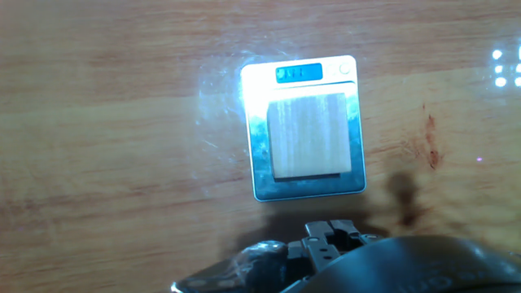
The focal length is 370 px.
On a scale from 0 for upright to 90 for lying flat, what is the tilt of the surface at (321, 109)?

84 degrees.

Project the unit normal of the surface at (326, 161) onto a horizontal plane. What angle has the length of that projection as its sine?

2 degrees.

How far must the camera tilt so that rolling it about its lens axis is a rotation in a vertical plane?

89 degrees.

